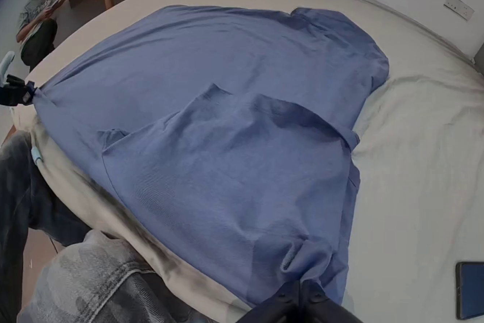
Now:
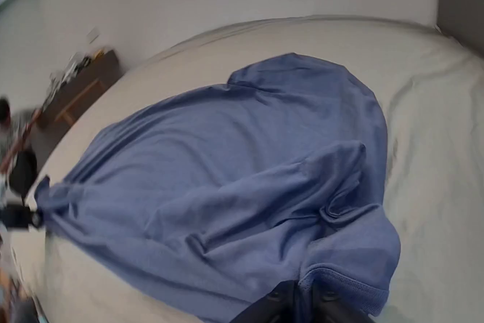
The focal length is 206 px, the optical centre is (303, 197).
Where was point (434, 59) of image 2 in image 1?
[450, 76]
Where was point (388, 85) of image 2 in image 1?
[399, 70]
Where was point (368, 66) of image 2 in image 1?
[391, 53]
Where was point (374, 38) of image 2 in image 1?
[411, 39]
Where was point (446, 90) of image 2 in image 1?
[443, 96]
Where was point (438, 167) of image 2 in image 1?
[406, 125]
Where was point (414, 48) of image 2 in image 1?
[439, 61]
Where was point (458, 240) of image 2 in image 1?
[401, 167]
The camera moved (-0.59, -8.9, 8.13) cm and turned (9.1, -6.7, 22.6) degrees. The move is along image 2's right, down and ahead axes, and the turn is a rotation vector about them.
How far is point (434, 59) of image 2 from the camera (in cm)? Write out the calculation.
Match in image 1: (450, 76)
Lens distortion: too large to triangulate
Depth by eye ≈ 38.7 cm
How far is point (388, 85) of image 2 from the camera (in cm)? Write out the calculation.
Match in image 1: (399, 70)
Lens distortion: too large to triangulate
Depth by eye ≈ 29.0 cm
